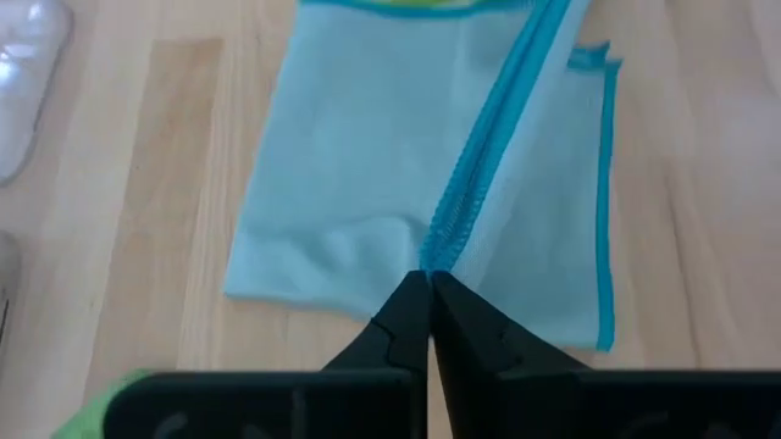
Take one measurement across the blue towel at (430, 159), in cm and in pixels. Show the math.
True span: about 19.6 cm
Edges: (262, 145), (608, 175)
Span in the image = sqrt((608 - 262)^2 + (175 - 145)^2) = 347 px
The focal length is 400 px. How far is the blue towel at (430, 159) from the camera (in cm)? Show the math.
Distance from the camera = focal length * true span / span in the image = 400 * 19.6 / 347 = 22.6 cm
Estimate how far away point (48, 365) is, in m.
0.208
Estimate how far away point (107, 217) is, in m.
0.230
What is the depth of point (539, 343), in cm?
6.6
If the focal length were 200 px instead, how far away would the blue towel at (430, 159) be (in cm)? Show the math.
Distance from the camera = focal length * true span / span in the image = 200 * 19.6 / 347 = 11.3 cm
